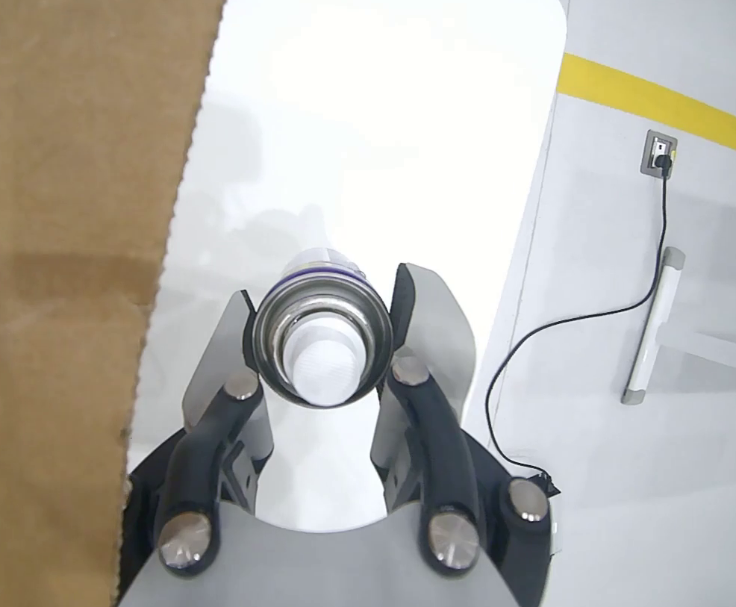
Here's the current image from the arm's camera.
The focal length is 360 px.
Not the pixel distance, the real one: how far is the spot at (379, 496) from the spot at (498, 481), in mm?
240 millimeters

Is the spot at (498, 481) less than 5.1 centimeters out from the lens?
no

